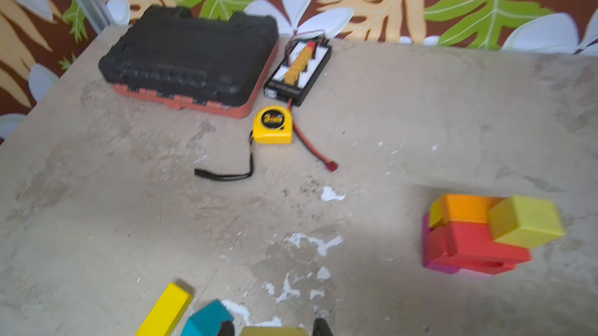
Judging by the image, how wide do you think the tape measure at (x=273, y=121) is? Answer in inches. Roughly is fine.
2 in
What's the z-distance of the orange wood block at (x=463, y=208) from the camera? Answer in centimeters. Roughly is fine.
23 cm
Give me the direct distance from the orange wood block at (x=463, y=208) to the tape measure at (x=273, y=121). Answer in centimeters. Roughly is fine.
24 cm
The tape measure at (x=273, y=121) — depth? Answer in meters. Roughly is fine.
0.34 m
